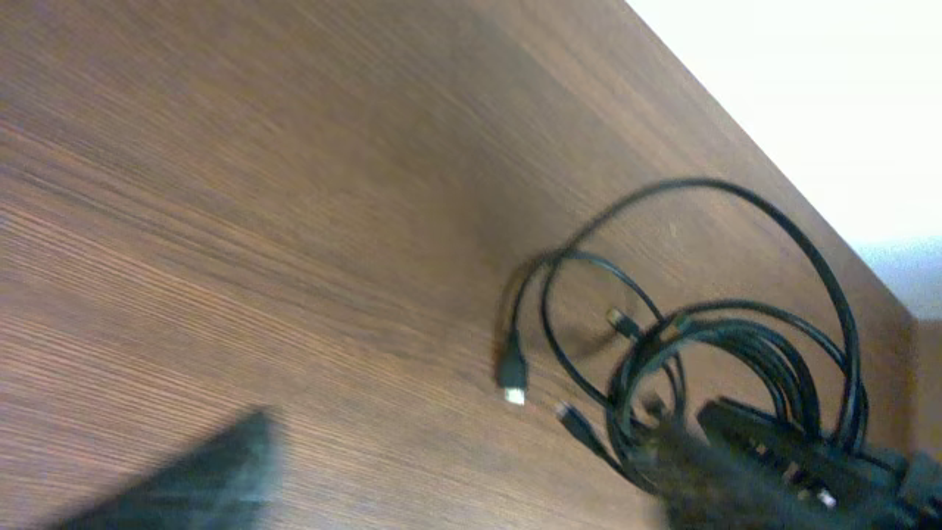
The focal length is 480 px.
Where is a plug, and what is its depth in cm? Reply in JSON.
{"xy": [511, 368], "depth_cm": 35.9}
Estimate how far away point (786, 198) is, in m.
0.647
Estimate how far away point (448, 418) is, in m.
0.328
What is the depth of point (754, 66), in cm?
51.7
